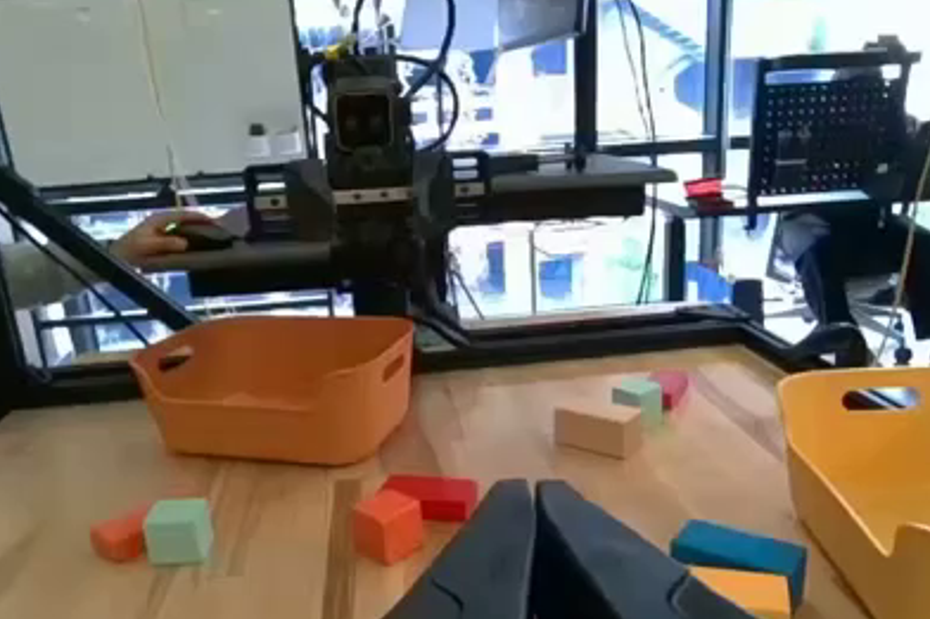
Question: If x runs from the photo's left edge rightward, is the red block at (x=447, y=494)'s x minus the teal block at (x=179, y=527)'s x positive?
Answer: Yes.

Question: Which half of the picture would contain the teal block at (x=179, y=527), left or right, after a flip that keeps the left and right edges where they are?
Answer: Left.

